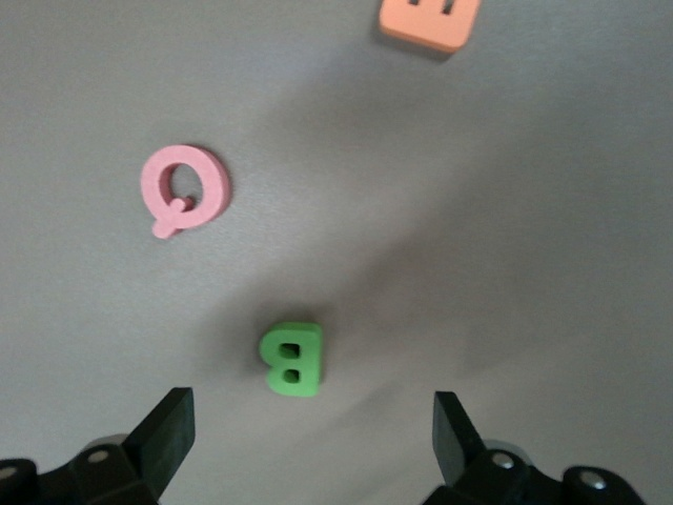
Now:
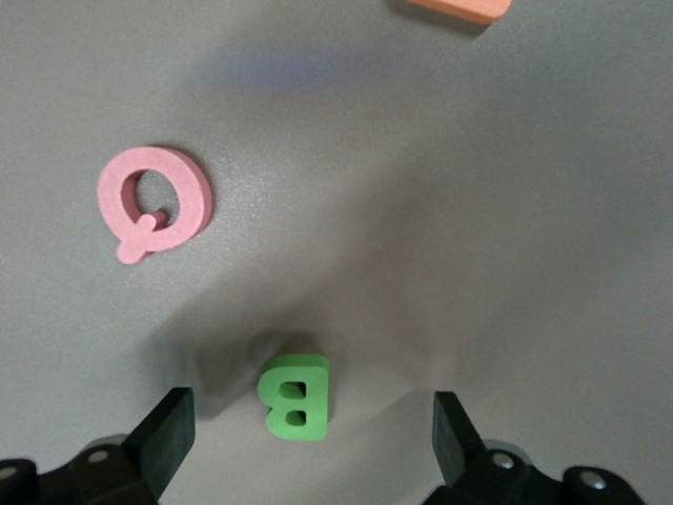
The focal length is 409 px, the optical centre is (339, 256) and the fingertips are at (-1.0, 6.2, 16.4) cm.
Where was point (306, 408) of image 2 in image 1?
[300, 368]
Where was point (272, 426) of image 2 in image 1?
[271, 383]
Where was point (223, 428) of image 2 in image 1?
[231, 384]
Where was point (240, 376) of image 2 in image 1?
[247, 338]
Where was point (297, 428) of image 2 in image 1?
[292, 385]
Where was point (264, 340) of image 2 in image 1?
[268, 307]
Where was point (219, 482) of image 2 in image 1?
[226, 432]
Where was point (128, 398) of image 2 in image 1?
[155, 355]
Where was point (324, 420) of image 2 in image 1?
[315, 379]
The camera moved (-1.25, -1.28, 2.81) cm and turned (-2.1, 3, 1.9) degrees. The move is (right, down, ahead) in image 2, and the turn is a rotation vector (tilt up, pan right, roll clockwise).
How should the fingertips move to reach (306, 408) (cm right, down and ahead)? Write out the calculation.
Same point in image 1: (300, 368)
Lens distortion: small
Without the rotation = (300, 368) rotated by (2.1, -3, -1.9) degrees = (282, 354)
Shift in y = 354 - 408 = -54 px
Pixels from centre = 354 - 256 = 98 px
Depth = (focal length · move down - pixels from centre · move ahead) / shift = (409 · (-1.28) - 98 · 2.81) / (-54) = (-523.52 - 275.38) / (-54) = -798.9 / (-54) = 14.8 cm
Right of the camera = (x - centre x) · depth / focal length = (306 - 339) · 14.8 / 409 = -1.2 cm
Down from the camera = (y - centre y) · depth / focal length = (408 - 256) · 14.8 / 409 = 5.5 cm
From the fingertips = (right, down, depth) - fingertips = (-1.2, 5.5, 14.8) - (-1.0, 6.2, 16.4) = (-0.2, -0.7, -1.6) cm
Between the fingers? yes
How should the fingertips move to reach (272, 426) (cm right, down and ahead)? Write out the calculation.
Same point in image 1: (271, 383)
Lens distortion: small
Without the rotation = (271, 383) rotated by (2.1, -3, -1.9) degrees = (254, 370)
Shift in y = 370 - 426 = -56 px
Pixels from centre = 370 - 256 = 114 px
Depth = (focal length · move down - pixels from centre · move ahead) / shift = (409 · (-1.28) - 114 · 2.81) / (-56) = (-523.52 - 320.34) / (-56) = -843.86 / (-56) = 15.1 cm
Right of the camera = (x - centre x) · depth / focal length = (272 - 339) · 15.1 / 409 = -2.5 cm
Down from the camera = (y - centre y) · depth / focal length = (426 - 256) · 15.1 / 409 = 6.3 cm
From the fingertips = (right, down, depth) - fingertips = (-2.5, 6.3, 15.1) - (-1.0, 6.2, 16.4) = (-1.5, 0.1, -1.3) cm
Between the fingers? yes
